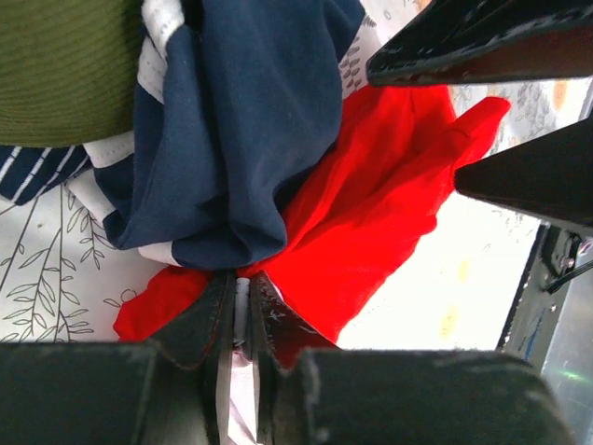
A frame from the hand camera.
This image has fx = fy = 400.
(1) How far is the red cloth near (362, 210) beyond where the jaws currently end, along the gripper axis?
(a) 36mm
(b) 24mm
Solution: (a) 36mm
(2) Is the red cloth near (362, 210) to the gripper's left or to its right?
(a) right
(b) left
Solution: (a) right
